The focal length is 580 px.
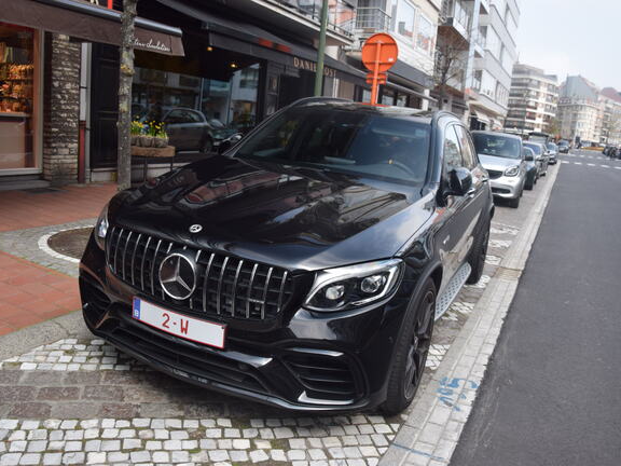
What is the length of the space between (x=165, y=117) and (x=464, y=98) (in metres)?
33.6

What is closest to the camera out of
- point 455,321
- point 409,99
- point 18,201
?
point 455,321

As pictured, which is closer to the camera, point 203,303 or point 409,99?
point 203,303

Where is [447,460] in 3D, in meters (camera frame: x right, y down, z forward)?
(0.69, 1.14, 2.89)

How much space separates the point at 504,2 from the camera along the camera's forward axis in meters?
54.3

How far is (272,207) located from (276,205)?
40mm

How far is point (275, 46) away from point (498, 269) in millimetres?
7622

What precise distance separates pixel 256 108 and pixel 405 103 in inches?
663

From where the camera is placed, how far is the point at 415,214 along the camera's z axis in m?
3.33

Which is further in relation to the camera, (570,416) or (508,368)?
(508,368)

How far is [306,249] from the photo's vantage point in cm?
267

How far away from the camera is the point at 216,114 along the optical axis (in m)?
14.7

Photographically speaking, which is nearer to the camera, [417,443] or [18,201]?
[417,443]

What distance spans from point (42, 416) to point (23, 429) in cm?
14

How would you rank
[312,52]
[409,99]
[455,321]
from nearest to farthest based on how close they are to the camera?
[455,321]
[312,52]
[409,99]

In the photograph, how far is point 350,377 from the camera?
8.84 feet

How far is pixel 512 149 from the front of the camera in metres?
14.8

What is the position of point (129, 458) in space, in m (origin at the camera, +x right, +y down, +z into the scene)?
(-0.80, 1.00, 2.55)

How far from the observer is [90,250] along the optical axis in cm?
331

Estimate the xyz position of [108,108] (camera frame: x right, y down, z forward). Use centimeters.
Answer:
(-361, -223, 1029)

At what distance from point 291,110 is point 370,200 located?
156cm

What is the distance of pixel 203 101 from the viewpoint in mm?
14178

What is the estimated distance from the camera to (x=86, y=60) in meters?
9.74
